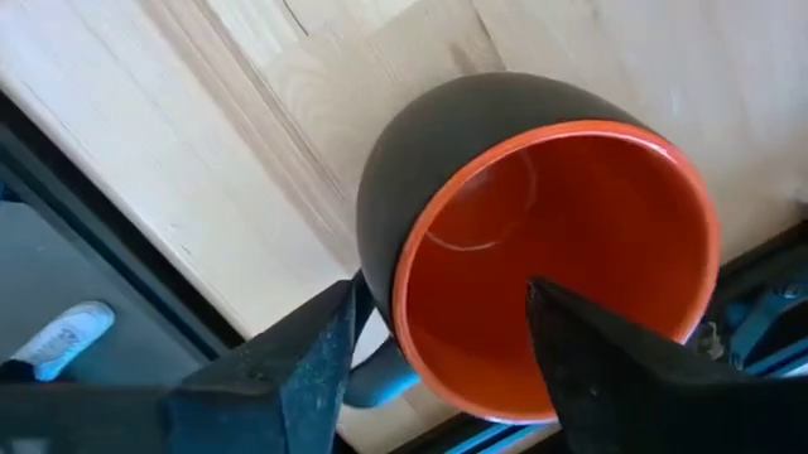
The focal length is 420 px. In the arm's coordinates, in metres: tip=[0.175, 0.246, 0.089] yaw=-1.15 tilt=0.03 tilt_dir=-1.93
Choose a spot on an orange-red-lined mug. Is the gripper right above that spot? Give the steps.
Orange-red-lined mug: at (525, 184)
Going straight down, the gripper lands at: (421, 187)
Offset right in the image ≈ 0.047 m
Offset up in the image ≈ 0.005 m
Image right, in the arm's axes = (cos(yaw), sin(yaw)) = (cos(-1.15), sin(-1.15)) = (0.408, -0.913)
Image up, in the arm's axes = (-sin(yaw), cos(yaw)) = (0.913, 0.408)
Move = offset right × image right + offset up × image up = 0.047 × (0.408, -0.913) + 0.005 × (0.913, 0.408) = (0.024, -0.041) m
New position = tip + move = (0.175, 0.246) + (0.024, -0.041) = (0.199, 0.205) m
Distance to move = √(0.024² + (-0.041)²) = 0.048 m
Lined up (within 0.02 m)? 0.048 ≥ 0.02, so no
